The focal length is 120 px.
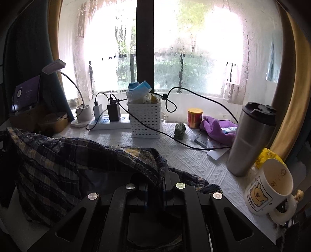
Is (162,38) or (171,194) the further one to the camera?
(162,38)

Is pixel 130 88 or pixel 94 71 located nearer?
pixel 130 88

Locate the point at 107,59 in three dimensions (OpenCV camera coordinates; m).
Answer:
(-0.202, -0.318, 0.419)

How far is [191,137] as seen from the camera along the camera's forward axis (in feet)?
1.206

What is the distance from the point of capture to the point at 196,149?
324mm

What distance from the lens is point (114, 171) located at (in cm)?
10.2

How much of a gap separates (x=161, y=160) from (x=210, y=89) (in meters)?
0.438

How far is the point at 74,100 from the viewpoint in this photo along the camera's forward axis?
0.496 m

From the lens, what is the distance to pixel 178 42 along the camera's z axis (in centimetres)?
34.0

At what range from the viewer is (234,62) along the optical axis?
345 mm

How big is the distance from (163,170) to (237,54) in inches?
20.94

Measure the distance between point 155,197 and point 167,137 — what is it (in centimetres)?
30.6

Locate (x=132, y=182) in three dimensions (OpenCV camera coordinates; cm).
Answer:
(-1.6, 3.6, 8.2)

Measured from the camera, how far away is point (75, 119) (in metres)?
0.499

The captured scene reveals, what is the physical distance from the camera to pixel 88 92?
499 millimetres

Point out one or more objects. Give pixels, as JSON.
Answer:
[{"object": "plaid pants", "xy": [58, 155]}]

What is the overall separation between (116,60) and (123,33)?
0.132 meters

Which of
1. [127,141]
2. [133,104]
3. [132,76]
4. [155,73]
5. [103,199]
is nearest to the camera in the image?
[103,199]
